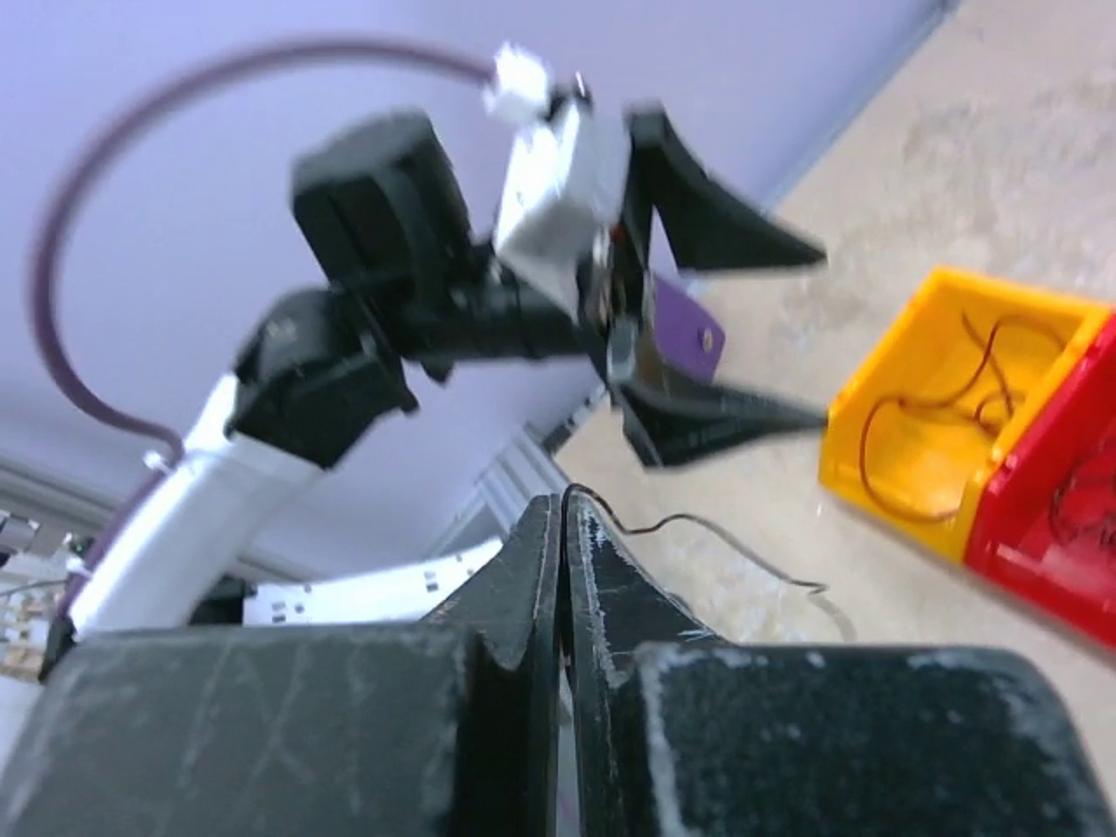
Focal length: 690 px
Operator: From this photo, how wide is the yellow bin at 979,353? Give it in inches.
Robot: Probably around 4.6 in.
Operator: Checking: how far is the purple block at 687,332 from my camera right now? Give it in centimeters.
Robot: About 66.5 cm from the camera.
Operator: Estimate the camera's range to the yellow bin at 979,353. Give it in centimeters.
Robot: The depth is 52.3 cm.
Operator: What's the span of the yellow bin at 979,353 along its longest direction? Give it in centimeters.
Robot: I'd guess 18.1 cm.
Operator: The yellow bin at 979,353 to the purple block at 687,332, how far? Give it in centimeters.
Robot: Estimated: 24.9 cm.
